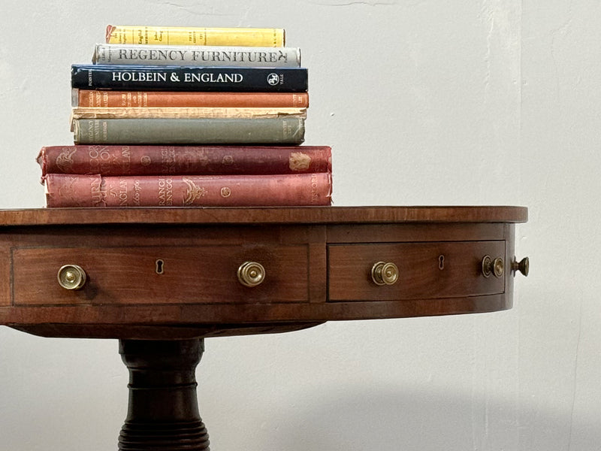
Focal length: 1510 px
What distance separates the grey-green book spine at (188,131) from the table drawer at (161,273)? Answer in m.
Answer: 0.26 meters
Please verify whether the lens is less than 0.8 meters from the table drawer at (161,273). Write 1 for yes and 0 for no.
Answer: 0
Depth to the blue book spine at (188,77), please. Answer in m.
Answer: 1.91 meters
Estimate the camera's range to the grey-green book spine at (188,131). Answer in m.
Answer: 1.89 meters
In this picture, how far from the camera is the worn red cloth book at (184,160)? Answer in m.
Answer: 1.86 meters
